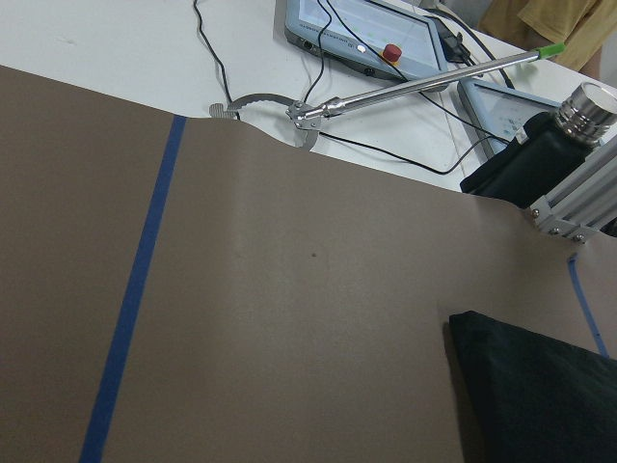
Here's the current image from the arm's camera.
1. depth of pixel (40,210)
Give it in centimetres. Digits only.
28.9
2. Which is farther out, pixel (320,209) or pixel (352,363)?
pixel (320,209)
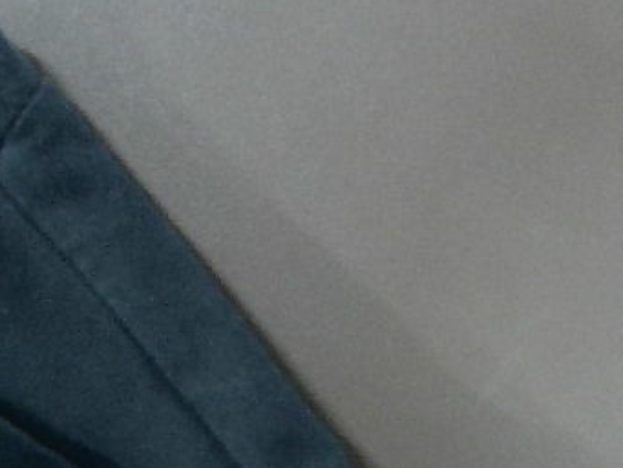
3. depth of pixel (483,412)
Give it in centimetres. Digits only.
16.9
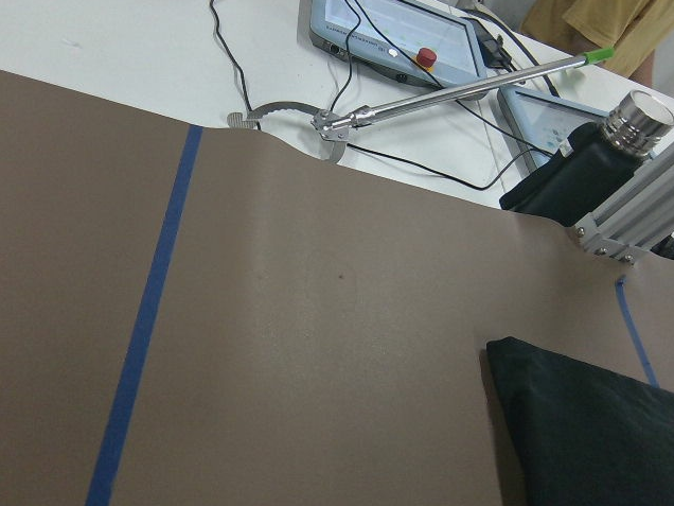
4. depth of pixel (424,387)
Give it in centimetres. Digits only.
32.5
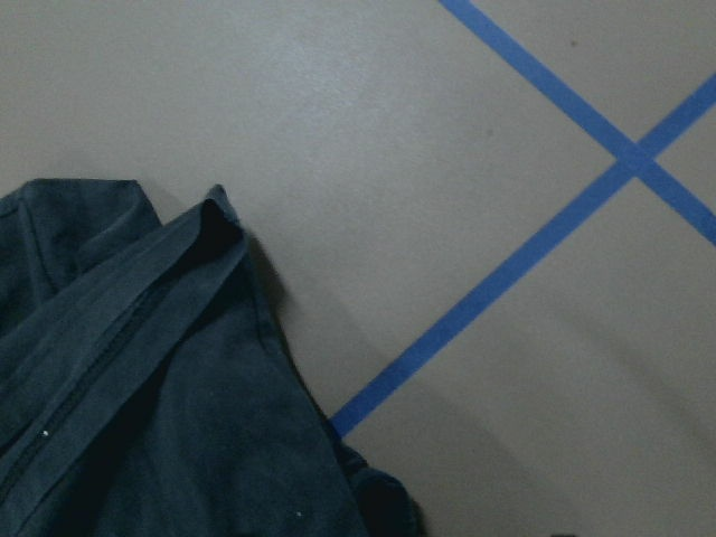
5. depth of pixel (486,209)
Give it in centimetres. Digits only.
22.9
